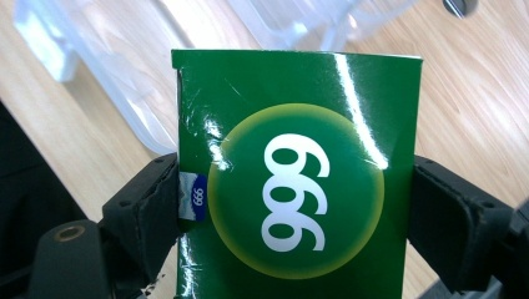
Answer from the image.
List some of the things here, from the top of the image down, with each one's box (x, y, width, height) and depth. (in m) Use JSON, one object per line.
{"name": "clear plastic container", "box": [228, 0, 189, 51], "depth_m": 0.326}
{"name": "clear plastic container", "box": [15, 0, 170, 154], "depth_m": 0.298}

